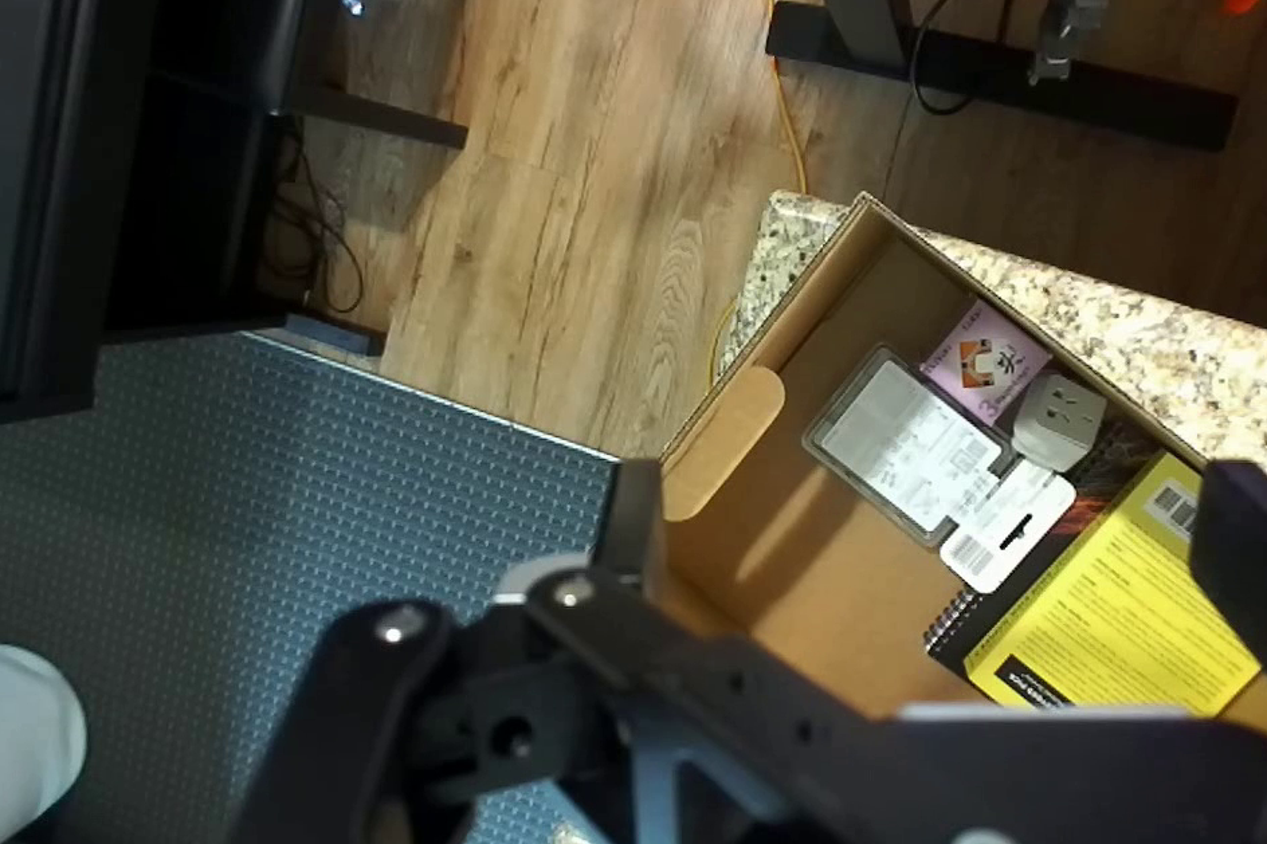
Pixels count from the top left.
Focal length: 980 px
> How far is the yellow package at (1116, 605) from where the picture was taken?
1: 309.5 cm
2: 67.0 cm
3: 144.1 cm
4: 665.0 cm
2: 67.0 cm
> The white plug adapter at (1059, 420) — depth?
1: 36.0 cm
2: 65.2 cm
2: 65.2 cm
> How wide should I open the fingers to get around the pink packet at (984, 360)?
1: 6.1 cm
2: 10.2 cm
1: 6.1 cm
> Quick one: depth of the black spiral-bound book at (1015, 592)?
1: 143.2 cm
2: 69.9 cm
2: 69.9 cm
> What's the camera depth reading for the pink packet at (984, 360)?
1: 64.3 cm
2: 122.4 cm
1: 64.3 cm
